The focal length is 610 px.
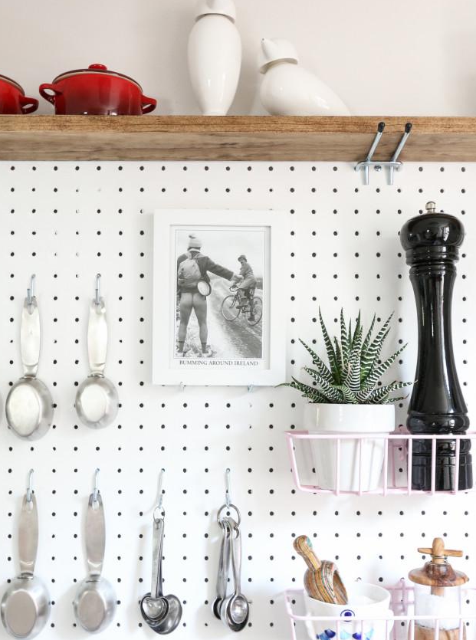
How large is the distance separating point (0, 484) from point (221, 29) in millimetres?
765

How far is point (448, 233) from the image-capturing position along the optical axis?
85cm

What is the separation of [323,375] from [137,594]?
440 millimetres

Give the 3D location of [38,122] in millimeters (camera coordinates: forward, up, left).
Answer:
(843, 269, 271)

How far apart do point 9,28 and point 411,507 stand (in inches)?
39.5

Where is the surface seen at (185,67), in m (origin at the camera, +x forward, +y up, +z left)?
(1.00, 0.41, 0.08)

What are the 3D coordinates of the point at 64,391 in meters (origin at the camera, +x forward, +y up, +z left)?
(0.95, -0.11, 0.27)

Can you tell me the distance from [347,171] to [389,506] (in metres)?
0.53

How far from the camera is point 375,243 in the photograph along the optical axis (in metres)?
0.96

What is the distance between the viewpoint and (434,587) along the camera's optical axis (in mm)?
822

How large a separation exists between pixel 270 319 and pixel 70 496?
41 cm

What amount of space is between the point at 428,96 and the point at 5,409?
32.8 inches

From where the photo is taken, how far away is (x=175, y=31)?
101 centimetres

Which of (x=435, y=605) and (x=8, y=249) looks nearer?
(x=435, y=605)

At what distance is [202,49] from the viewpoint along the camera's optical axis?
899 millimetres

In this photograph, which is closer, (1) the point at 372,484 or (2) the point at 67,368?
(1) the point at 372,484

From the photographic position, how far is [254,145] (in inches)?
35.5

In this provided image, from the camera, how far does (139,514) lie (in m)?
0.93

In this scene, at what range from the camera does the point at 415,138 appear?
0.87m

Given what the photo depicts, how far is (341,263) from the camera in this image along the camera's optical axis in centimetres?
96

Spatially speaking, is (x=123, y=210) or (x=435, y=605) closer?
(x=435, y=605)
